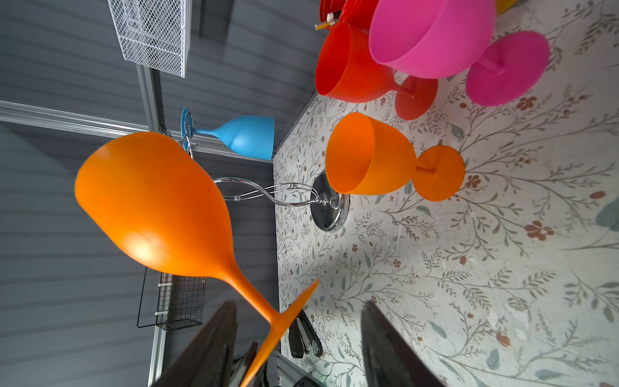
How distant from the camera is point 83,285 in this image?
615mm

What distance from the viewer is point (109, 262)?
0.655 metres

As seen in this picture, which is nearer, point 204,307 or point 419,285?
point 419,285

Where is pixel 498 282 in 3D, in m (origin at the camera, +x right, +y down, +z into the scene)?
(0.224, 0.098, 0.242)

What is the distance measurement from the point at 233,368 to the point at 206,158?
2.836ft

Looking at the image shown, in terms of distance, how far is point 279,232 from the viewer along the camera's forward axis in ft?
2.809

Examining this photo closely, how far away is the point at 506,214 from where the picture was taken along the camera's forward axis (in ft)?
0.788

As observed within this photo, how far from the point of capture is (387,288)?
0.375 m

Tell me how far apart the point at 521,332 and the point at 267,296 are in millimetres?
738

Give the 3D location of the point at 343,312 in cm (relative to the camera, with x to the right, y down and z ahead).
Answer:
(9.8, 25.3, 47.4)

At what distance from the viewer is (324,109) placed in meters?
0.613

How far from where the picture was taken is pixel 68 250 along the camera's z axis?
2.044ft

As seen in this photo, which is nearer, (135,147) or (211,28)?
(135,147)

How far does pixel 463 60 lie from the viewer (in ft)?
0.636

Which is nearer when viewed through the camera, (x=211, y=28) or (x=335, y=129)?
(x=335, y=129)

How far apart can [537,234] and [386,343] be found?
0.258 m

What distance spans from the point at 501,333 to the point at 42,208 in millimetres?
1045
